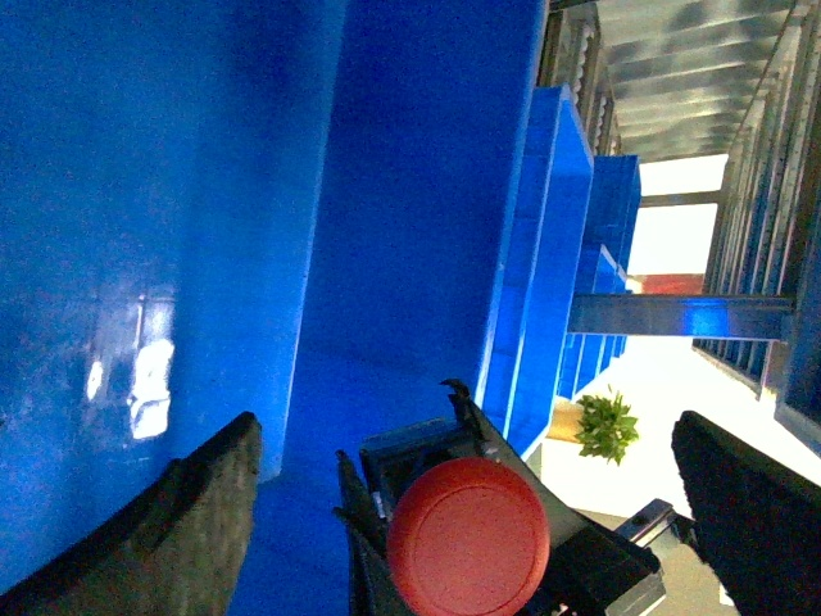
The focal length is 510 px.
Describe the move, relative to the hand, that would put the fingertips at the red button.
6 mm right, then 46 mm down, then 9 mm forward
